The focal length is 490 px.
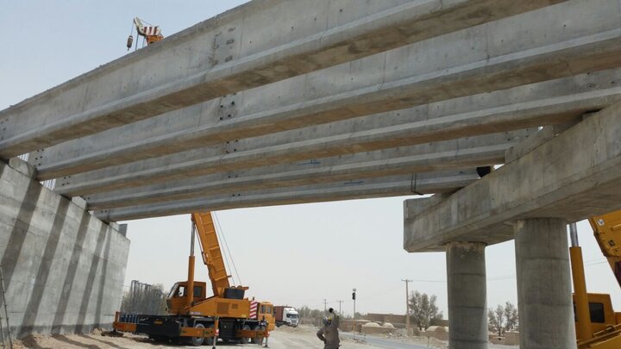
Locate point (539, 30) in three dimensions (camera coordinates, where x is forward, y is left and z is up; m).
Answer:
(6.82, -3.20, 2.02)

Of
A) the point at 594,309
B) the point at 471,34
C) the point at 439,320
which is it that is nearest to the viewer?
the point at 471,34

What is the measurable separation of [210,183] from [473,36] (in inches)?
368

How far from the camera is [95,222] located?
18406 millimetres

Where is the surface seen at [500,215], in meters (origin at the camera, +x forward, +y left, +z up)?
(10.66, -4.16, -0.91)

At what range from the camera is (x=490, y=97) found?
8.86 m

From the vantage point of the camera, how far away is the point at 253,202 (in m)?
15.8

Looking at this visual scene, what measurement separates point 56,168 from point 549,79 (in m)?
12.2

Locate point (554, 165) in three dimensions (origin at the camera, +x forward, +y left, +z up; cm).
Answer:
(899, -450, 16)

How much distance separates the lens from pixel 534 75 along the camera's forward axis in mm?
7102

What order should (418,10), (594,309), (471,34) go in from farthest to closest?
(594,309) → (471,34) → (418,10)

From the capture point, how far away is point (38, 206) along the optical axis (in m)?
14.4

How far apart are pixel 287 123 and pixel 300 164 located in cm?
387

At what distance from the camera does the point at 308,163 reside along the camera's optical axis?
1281 cm

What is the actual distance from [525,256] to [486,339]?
152 inches

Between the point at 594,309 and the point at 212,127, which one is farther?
the point at 594,309

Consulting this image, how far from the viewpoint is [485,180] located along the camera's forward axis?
11438 mm

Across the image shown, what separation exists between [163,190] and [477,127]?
10430 mm

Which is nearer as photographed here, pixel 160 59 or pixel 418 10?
pixel 418 10

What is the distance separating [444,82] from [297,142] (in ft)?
13.8

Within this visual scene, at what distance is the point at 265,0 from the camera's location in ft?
26.2

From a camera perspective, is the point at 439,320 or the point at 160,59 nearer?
the point at 160,59

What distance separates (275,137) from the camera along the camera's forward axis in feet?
37.0
